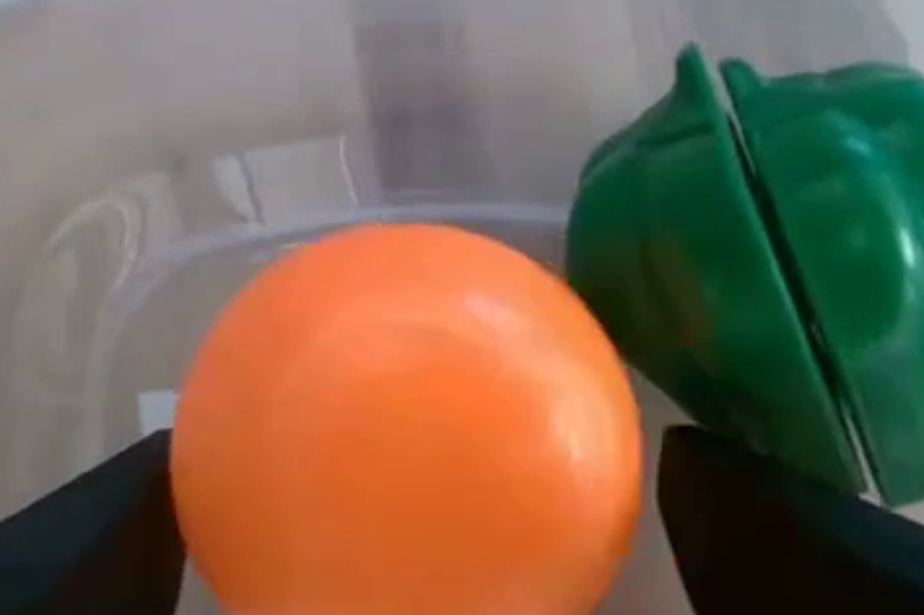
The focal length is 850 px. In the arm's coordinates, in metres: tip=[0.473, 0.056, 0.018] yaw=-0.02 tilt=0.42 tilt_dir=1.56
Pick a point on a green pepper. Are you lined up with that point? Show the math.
Green pepper: at (834, 276)
Going straight down, the gripper lands at: (433, 466)
Offset right in the image ≈ 0.037 m
Offset up in the image ≈ 0.022 m
Image right, in the arm's axes = (cos(yaw), sin(yaw)) = (cos(-0.02), sin(-0.02)) = (1.000, -0.020)
Image up, in the arm's axes = (-sin(yaw), cos(yaw)) = (0.020, 1.000)
Move = offset right × image right + offset up × image up = 0.037 × (1.000, -0.020) + 0.022 × (0.020, 1.000) = (0.037, 0.021) m
New position = tip + move = (0.473, 0.056) + (0.037, 0.021) = (0.510, 0.077) m
Length of the move = √(0.037² + 0.021²) = 0.043 m
Lined up (within 0.02 m)? 0.043 ≥ 0.02, so no
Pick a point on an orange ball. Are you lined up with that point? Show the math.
Orange ball: at (403, 460)
Going straight down, the gripper lands at: (433, 466)
Offset right in the image ≈ -0.005 m
Offset up in the image ≈ 0.004 m
Image right, in the arm's axes = (cos(yaw), sin(yaw)) = (cos(-0.02), sin(-0.02)) = (1.000, -0.020)
Image up, in the arm's axes = (-sin(yaw), cos(yaw)) = (0.020, 1.000)
Move = offset right × image right + offset up × image up = -0.005 × (1.000, -0.020) + 0.004 × (0.020, 1.000) = (-0.005, 0.004) m
New position = tip + move = (0.473, 0.056) + (-0.005, 0.004) = (0.468, 0.060) m
Length of the move = √((-0.005)² + 0.004²) = 0.006 m
Lined up (within 0.02 m)? 0.006 < 0.02, so yes
